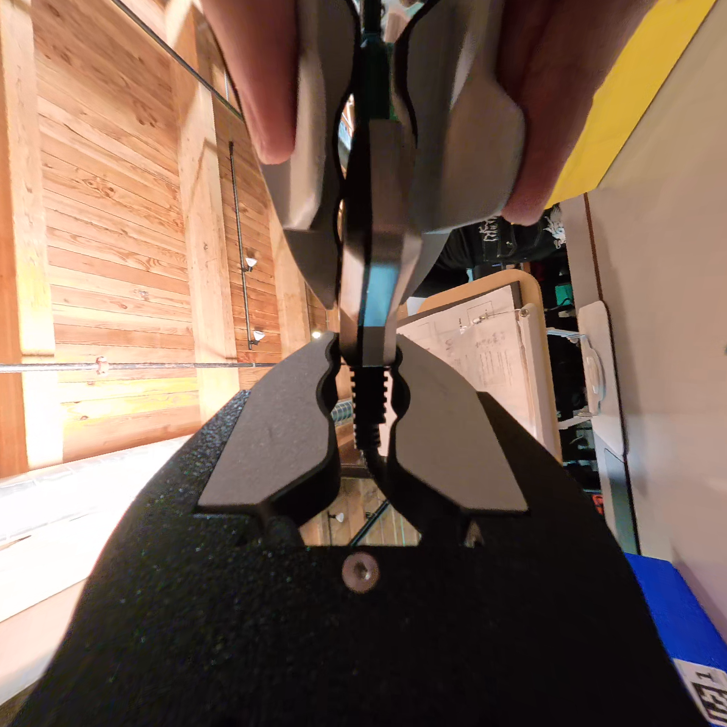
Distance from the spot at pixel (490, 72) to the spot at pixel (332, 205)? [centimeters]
Roughly 5.2 centimetres.
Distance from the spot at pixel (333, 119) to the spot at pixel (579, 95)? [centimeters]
Roughly 6.2 centimetres.
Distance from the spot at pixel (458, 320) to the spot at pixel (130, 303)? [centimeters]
Roughly 276.7 centimetres.
